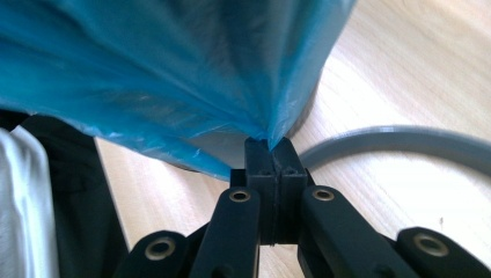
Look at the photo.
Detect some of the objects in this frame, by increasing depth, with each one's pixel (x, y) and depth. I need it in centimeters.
gray curved tube: [473, 153], 18.3 cm
white cloth: [28, 244], 24.4 cm

